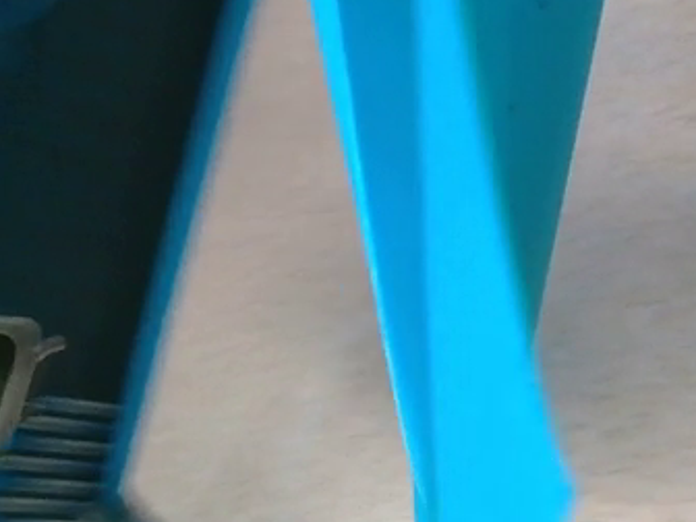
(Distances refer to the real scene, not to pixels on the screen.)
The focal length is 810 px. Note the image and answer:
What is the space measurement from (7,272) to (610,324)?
0.554 meters

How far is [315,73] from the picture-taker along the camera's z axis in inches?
21.89

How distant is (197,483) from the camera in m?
0.560

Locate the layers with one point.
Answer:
[465,131]

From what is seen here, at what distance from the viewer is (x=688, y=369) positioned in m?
0.276

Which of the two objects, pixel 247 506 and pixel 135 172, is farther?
pixel 135 172

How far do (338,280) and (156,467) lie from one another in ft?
0.816

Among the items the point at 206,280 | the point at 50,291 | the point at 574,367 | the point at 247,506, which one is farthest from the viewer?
the point at 50,291

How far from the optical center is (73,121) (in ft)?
2.370

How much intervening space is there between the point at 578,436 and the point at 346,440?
157 mm

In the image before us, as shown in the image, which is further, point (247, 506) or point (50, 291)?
point (50, 291)

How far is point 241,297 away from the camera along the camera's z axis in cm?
57.0

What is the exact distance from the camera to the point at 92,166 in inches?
28.89

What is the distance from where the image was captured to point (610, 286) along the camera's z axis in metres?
0.313

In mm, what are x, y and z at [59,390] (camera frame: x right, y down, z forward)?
(-252, 115, 738)

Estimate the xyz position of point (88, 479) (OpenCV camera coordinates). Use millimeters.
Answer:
(-236, 201, 759)

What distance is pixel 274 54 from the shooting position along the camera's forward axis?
24.13 inches

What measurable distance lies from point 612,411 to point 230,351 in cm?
32.1
